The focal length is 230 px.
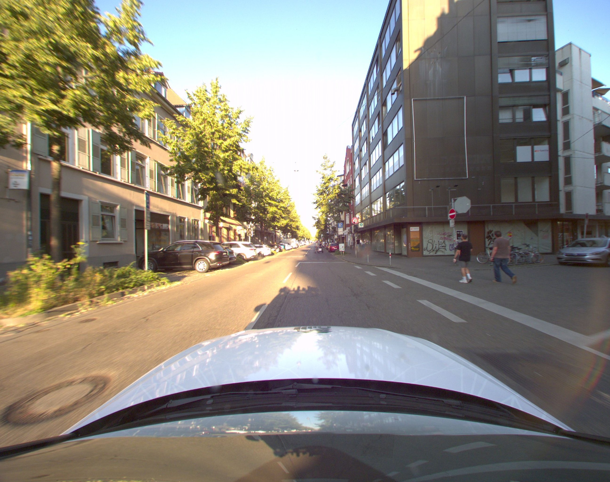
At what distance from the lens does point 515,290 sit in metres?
6.62

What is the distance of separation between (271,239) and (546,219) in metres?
54.3

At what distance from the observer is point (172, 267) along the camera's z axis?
12655 millimetres

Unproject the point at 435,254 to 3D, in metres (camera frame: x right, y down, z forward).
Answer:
(9.95, 1.13, 17.99)

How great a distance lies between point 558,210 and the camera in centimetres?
1999

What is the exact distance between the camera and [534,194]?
17711 millimetres

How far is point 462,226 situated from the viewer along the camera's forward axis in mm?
17934

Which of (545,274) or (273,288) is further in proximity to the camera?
(545,274)

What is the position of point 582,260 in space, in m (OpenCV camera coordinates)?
(14.07, 1.06, 11.76)

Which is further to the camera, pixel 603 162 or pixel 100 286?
pixel 603 162

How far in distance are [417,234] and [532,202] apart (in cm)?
865

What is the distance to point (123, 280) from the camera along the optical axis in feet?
24.0

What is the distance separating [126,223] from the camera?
15.2 metres

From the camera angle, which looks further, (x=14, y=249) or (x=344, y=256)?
(x=344, y=256)

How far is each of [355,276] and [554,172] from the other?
19717 mm

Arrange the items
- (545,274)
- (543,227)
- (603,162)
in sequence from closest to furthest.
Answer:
(545,274)
(543,227)
(603,162)

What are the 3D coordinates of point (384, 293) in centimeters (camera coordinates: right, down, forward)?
(213, 151, 645)

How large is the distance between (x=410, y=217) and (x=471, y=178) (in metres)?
5.89

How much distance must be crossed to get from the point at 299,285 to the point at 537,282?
8.02m

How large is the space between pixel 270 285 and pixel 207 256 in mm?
6084

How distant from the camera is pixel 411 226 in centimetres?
1800

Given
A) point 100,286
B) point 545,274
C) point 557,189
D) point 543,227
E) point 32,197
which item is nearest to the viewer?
point 100,286

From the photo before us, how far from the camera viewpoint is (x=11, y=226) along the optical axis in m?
9.41
